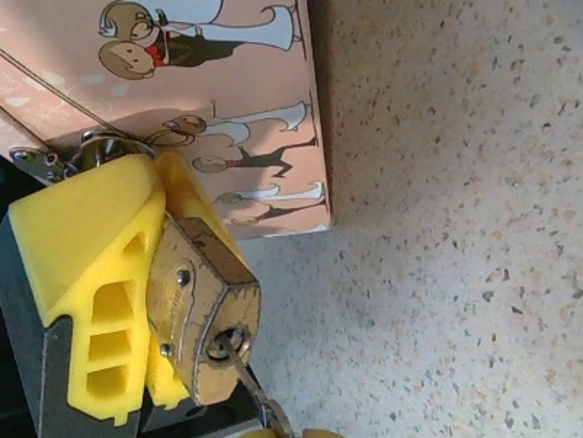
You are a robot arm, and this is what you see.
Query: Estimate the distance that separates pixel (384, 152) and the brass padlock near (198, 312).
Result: ~0.128m
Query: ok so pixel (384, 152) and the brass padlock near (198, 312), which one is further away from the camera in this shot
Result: pixel (384, 152)
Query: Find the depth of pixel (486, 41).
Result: ~0.167m
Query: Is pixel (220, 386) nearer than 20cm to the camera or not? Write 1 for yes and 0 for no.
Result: 1
